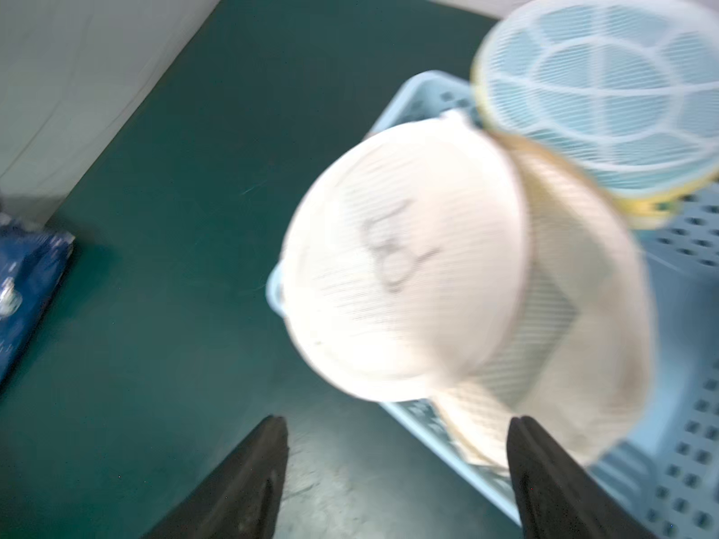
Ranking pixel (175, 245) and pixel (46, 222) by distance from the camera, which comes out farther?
pixel (46, 222)
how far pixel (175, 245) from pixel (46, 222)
218 millimeters
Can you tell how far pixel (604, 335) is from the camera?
141 millimeters
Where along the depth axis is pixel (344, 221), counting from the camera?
200 millimeters
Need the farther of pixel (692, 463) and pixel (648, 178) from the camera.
pixel (692, 463)
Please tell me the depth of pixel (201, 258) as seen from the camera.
364 millimeters
